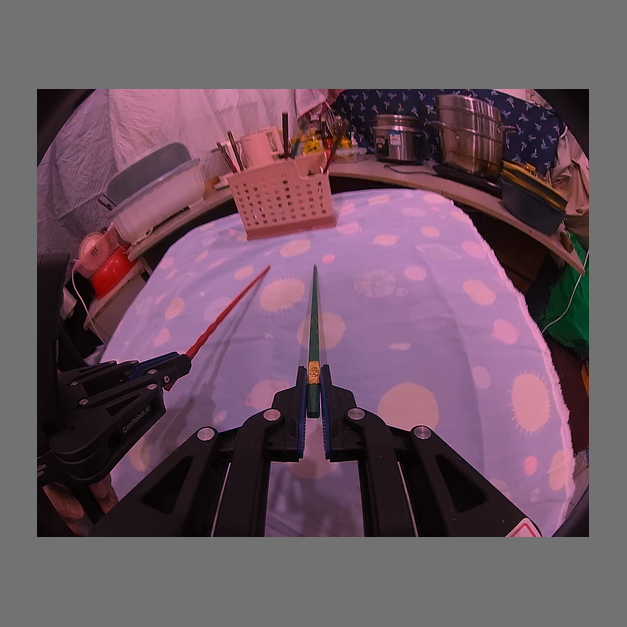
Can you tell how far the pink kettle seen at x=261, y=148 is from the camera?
Around 721 mm.
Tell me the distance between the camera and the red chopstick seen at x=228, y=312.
Roughly 268 mm.
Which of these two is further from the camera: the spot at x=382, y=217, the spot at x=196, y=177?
Looks like the spot at x=196, y=177.
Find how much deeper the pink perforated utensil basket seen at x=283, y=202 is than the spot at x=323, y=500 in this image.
About 226 mm further away.
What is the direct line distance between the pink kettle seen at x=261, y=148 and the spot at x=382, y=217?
Just about 797 mm.
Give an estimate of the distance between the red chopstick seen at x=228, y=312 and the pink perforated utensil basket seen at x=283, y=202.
My estimate is 224 mm.
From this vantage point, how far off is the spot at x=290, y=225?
Maybe 378 mm.
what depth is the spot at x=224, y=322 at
That's 264 mm.
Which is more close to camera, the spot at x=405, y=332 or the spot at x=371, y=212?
The spot at x=405, y=332 is the nearer one.
